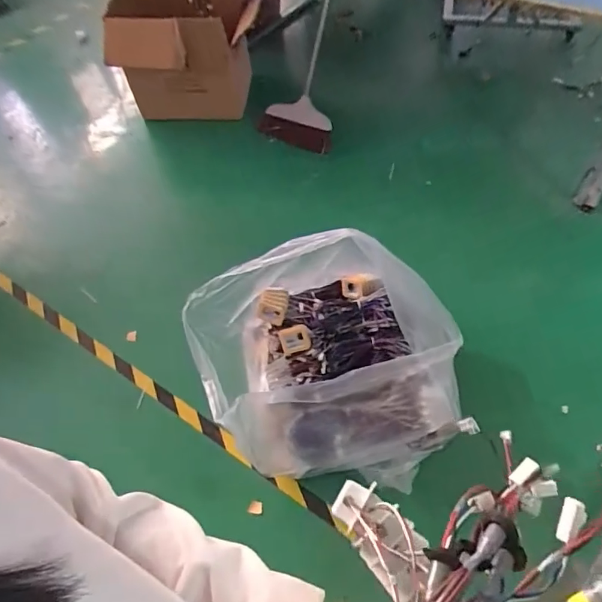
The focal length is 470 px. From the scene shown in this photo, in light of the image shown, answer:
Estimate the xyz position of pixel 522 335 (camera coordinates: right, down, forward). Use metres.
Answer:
(0.986, 0.153, 2.075)

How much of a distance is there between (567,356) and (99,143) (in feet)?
8.07

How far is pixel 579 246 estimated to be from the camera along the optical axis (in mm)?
1910

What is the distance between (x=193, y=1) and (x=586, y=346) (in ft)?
7.81

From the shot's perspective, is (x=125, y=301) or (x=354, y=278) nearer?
(x=354, y=278)

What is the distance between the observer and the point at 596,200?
1819mm

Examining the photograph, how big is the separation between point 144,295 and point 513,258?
166.8 cm

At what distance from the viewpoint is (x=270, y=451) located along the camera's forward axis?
125.4cm

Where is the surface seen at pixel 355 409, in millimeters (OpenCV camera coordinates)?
(154, 308, 1326)

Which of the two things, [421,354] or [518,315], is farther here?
[518,315]

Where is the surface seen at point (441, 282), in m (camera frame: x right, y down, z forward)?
(0.676, -0.088, 2.241)

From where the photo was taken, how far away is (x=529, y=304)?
2062mm

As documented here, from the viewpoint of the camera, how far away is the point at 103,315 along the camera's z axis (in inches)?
84.27

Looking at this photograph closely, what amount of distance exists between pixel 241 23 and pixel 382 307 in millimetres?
1396

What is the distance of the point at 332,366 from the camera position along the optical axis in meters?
1.36

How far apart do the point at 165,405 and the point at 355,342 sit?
650 millimetres

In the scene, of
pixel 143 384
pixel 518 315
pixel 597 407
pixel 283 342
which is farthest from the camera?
pixel 518 315

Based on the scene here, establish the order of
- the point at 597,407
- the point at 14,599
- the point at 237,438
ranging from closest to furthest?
the point at 14,599 → the point at 237,438 → the point at 597,407

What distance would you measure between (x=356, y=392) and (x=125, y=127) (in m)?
1.88

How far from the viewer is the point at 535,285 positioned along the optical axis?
2.04 metres

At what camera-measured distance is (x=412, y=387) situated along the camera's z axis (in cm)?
130.2

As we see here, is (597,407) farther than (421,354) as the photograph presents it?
Yes

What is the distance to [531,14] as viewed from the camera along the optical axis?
2207 millimetres
